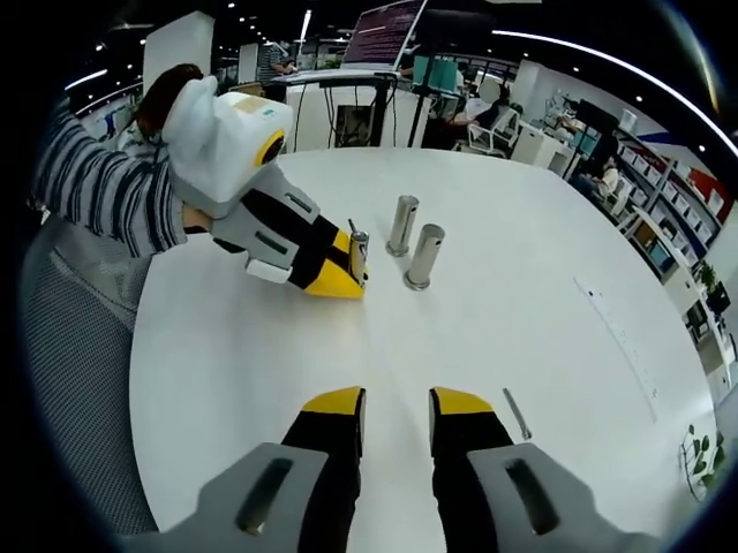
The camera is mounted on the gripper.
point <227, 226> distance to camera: 131 mm
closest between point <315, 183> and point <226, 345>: Point <226, 345>
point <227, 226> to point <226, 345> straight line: 100 mm
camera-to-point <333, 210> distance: 303 mm
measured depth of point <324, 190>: 333 mm
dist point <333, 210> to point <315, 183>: 82 mm
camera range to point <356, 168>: 396 mm
